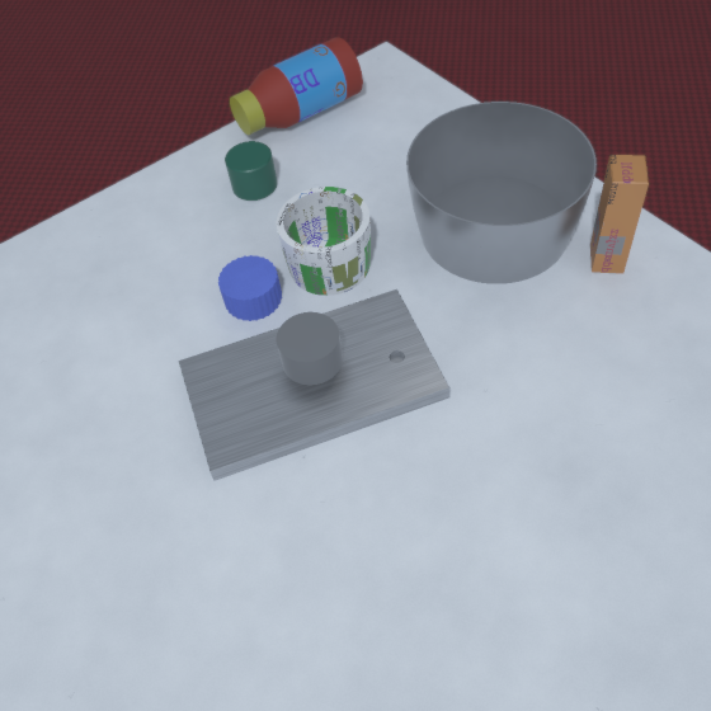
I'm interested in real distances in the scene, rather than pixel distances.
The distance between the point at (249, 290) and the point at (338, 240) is 8.0 centimetres.
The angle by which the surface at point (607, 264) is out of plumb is 0 deg.
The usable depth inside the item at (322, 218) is 4.0 centimetres.
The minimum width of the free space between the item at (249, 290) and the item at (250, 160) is 7.3 centimetres.
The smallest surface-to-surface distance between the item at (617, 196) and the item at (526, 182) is 0.6 centimetres.
